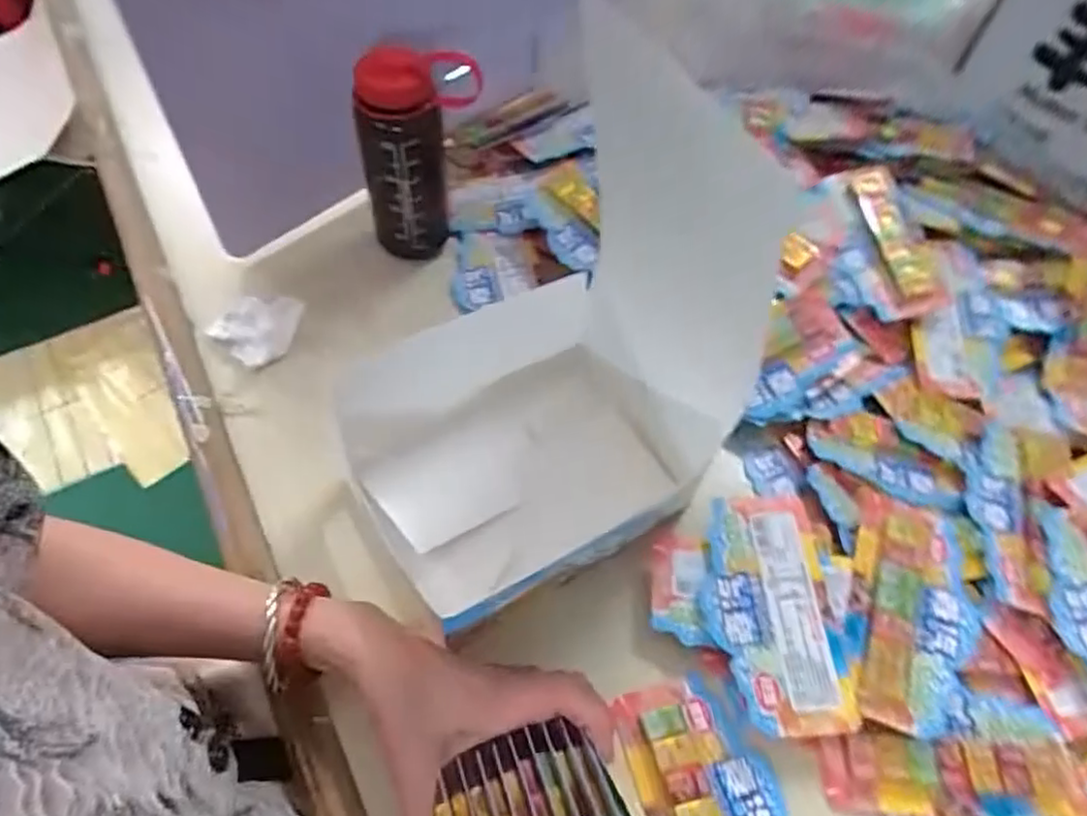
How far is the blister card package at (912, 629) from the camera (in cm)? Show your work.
Edge pixels: (923, 508), (918, 737)
True span ≈ 14.7 cm
Span in the image = √((923 - 918)² + (737 - 508)²) = 229 px
Focal length ≈ 660 px
Depth = focal length × true span / span in the image = 660 × 14.7 / 229 = 42.4 cm
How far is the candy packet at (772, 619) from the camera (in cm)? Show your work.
Edge pixels: (783, 497), (783, 738)
True span ≈ 15.1 cm
Span in the image = 738 - 497 = 241 px
Depth = focal length × true span / span in the image = 660 × 15.1 / 241 = 41.4 cm
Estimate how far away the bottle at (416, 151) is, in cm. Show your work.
Edge pixels: (420, 49), (400, 258)
True span ≈ 17.5 cm
Span in the image = √((420 - 400)² + (258 - 49)²) = 210 px
Depth = focal length × true span / span in the image = 660 × 17.5 / 210 = 55.0 cm
